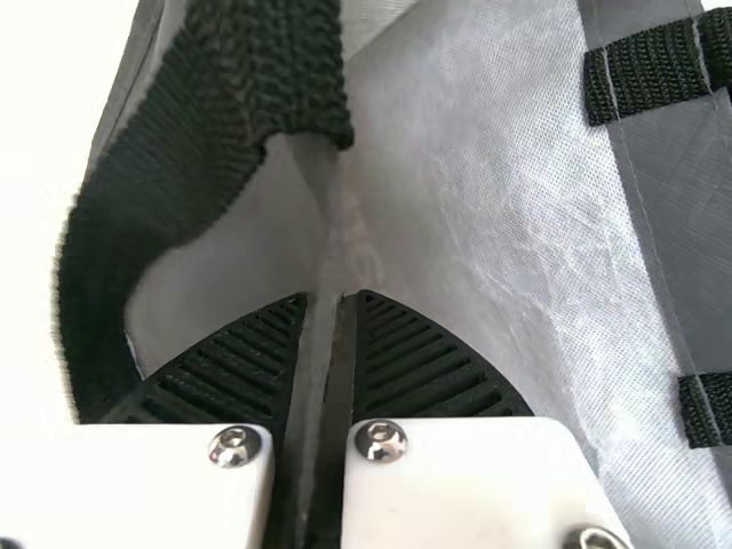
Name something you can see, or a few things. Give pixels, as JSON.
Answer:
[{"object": "bag", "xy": [493, 195]}]

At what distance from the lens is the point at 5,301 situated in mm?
328

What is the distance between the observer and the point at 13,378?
32.8cm

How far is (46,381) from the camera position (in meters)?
0.34
